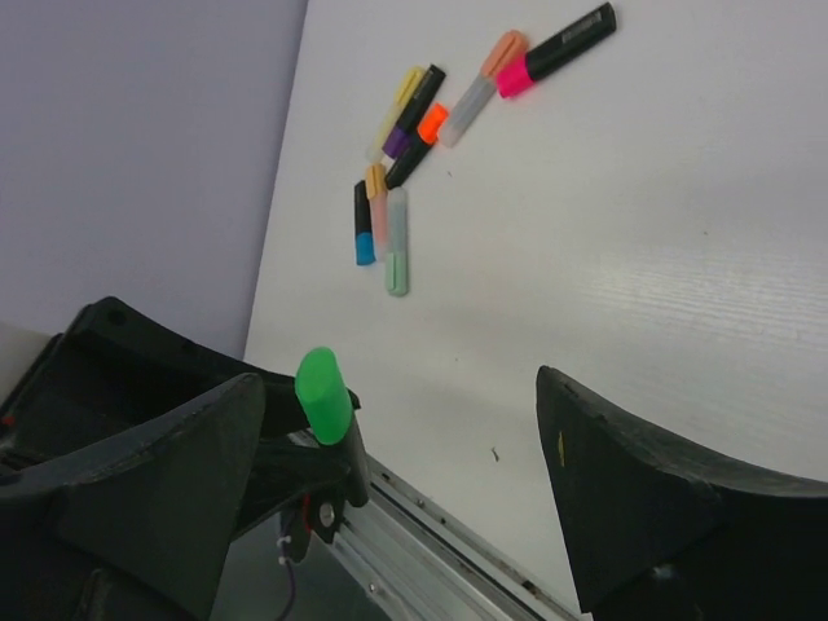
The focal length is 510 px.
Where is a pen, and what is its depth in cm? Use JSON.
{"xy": [421, 142], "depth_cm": 51.8}
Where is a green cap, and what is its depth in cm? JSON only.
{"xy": [324, 395], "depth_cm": 19.3}
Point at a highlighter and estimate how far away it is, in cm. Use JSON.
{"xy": [512, 44], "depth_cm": 43.0}
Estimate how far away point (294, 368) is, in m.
0.720
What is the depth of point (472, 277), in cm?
45.7
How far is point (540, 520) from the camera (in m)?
0.374
